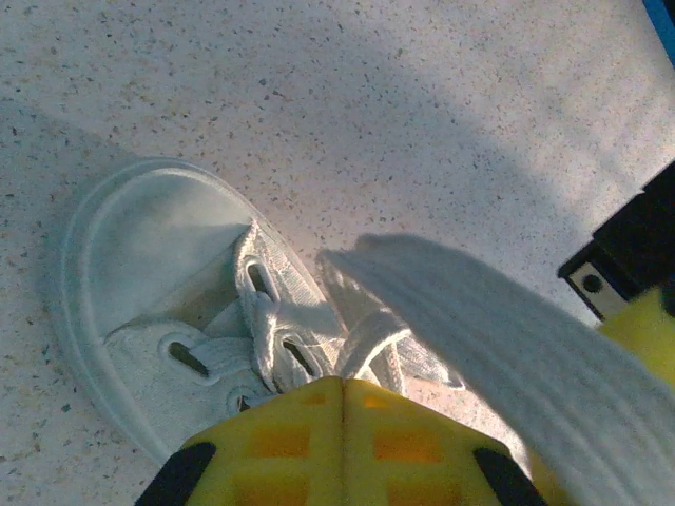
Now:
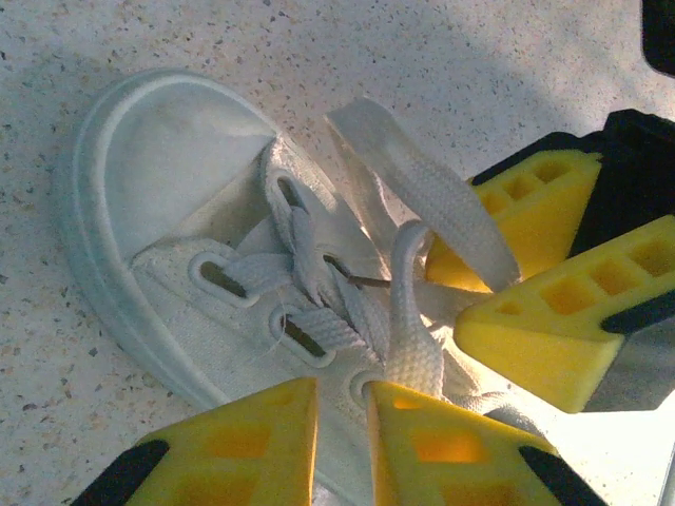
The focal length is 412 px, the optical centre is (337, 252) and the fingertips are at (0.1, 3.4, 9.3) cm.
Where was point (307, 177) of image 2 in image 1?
[278, 261]
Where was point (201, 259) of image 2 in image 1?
[170, 339]
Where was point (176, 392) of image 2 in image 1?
[139, 453]
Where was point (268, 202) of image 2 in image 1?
[236, 289]
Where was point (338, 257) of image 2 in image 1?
[297, 343]
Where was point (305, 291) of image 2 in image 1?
[261, 376]
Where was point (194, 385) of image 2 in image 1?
[155, 451]
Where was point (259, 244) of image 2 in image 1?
[226, 326]
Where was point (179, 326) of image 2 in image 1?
[145, 398]
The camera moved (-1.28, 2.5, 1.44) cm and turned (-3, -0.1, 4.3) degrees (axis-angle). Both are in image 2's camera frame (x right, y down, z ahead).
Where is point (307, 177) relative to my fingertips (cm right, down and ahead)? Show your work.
In image 1: (278, 261)
Lens distortion: small
With the camera's turn undone = (278, 261) rotated by (3, 0.1, -4.3) degrees = (279, 244)
Parallax in y = 244 − 177 = 67 px
Pixels from centre = 244 − 252 = -8 px
Depth = (focal length × move down − pixels from centre × move ahead) / parallax = (412 × 2.5 − (-8) × 1.44) / 67 = (1030 − (-11.52)) / 67 = 1041.52 / 67 = 15.5 cm
Right of the camera = (x − centre x) × depth / focal length = (307 − 337) × 15.5 / 412 = -1.1 cm
Down from the camera = (y − centre y) × depth / focal length = (177 − 252) × 15.5 / 412 = -2.8 cm
From the fingertips = (right, down, depth) − fingertips = (-1.1, -2.8, 15.5) − (0.1, 3.4, 9.3) = (-1.2, -6.2, 6.2) cm
Between the fingers? no
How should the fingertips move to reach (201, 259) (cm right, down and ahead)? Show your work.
In image 1: (170, 339)
Lens distortion: small
With the camera's turn undone = (170, 339) rotated by (3, 0.1, -4.3) degrees = (179, 329)
Parallax in y = 329 − 259 = 70 px
Pixels from centre = 329 − 252 = 77 px
Depth = (focal length × move down − pixels from centre × move ahead) / parallax = (412 × 2.5 − 77 × 1.44) / 70 = (1030 − 110.88) / 70 = 919.12 / 70 = 13.1 cm
Right of the camera = (x − centre x) × depth / focal length = (201 − 337) × 13.1 / 412 = -4.3 cm
Down from the camera = (y − centre y) × depth / focal length = (259 − 252) × 13.1 / 412 = 0.2 cm
From the fingertips = (right, down, depth) − fingertips = (-4.3, 0.2, 13.1) − (0.1, 3.4, 9.3) = (-4.4, -3.2, 3.8) cm
Between the fingers? no
